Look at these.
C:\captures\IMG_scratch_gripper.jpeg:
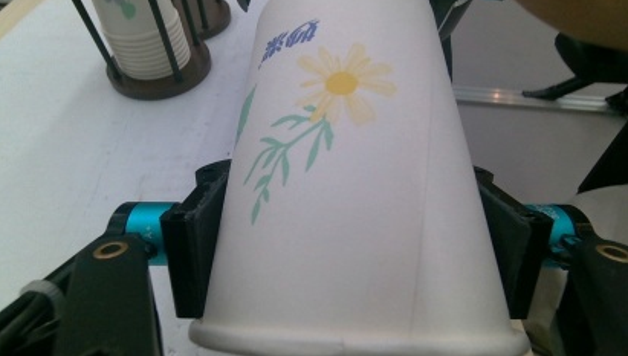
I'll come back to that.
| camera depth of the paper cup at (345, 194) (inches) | 2.7 |
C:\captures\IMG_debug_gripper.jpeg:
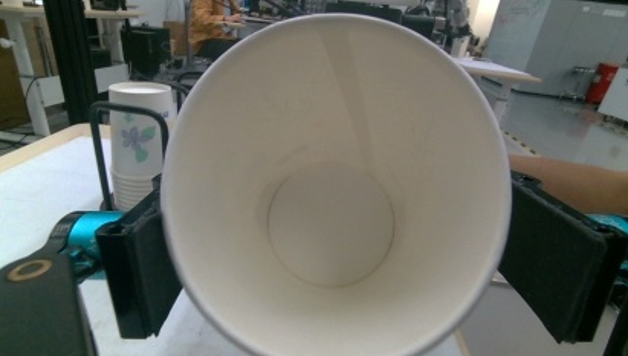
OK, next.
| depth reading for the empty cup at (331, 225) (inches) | 5.0 |
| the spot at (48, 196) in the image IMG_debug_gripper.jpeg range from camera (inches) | 14.4 |
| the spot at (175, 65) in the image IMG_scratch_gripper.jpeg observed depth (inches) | 12.5 |
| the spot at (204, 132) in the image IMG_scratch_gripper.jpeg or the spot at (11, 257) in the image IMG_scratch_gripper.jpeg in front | spot at (11, 257) in the image IMG_scratch_gripper.jpeg |
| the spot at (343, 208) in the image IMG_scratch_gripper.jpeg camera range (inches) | 2.7 |
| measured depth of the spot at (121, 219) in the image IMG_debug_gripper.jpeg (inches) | 2.8 |
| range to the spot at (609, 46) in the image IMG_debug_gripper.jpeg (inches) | 187.6 |
